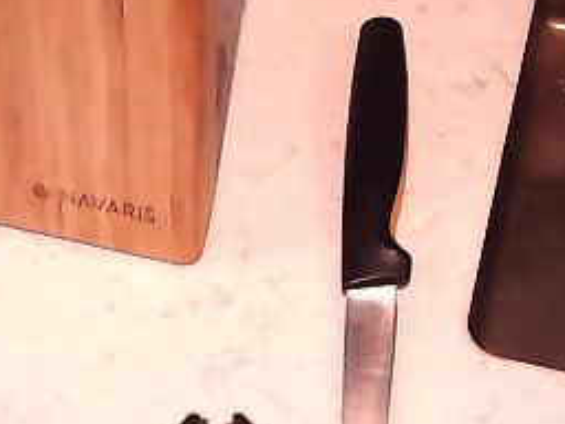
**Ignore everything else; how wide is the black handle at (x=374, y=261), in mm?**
Approximately 21mm

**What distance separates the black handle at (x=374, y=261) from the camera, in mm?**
Approximately 359mm

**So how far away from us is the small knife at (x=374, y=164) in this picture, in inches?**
Approximately 15in

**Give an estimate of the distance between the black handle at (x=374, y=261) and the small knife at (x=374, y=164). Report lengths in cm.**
Approximately 4cm

